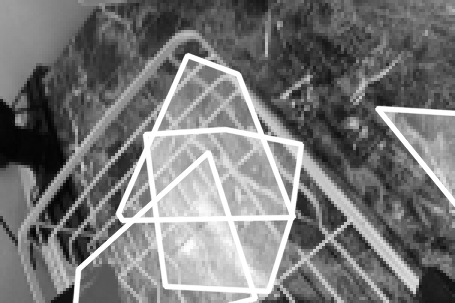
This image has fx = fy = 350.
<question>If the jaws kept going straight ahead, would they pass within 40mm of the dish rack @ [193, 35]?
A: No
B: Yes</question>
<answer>A</answer>
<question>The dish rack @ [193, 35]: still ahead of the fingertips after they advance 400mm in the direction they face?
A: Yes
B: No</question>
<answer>B</answer>
